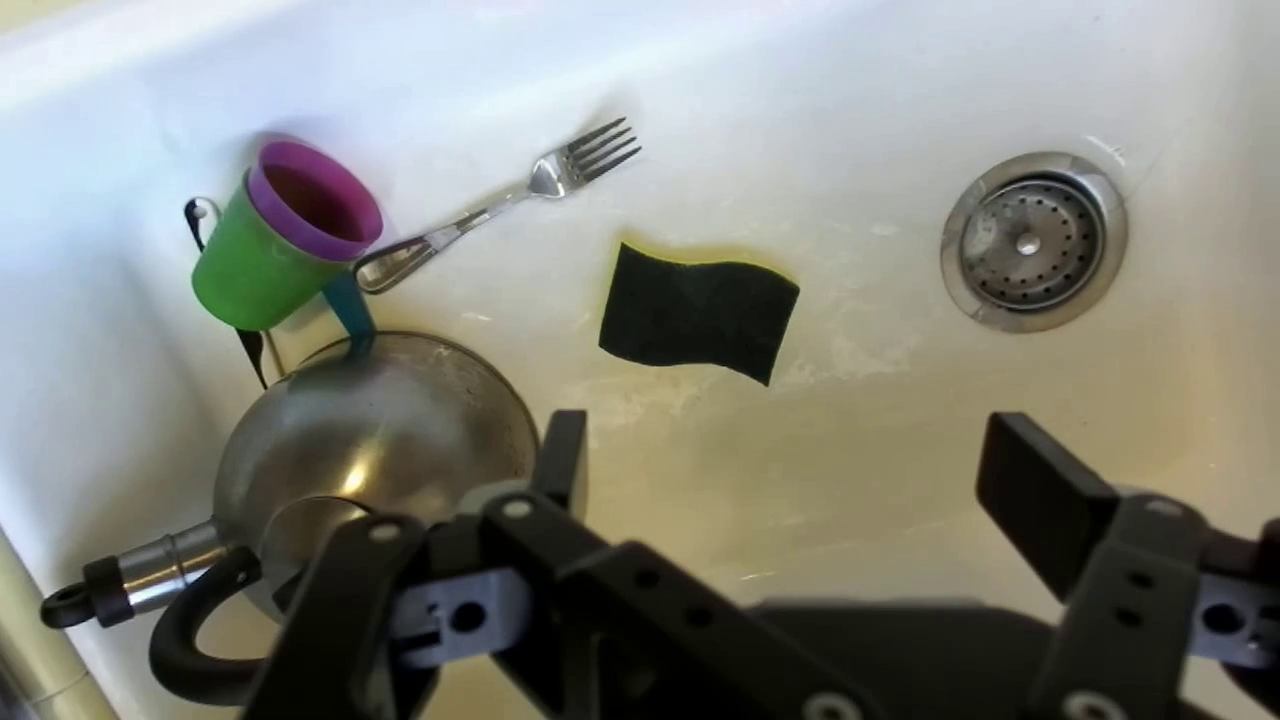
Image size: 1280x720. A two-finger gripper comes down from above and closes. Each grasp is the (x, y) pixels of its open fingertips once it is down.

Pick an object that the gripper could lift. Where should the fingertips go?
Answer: [[221, 193], [322, 304]]

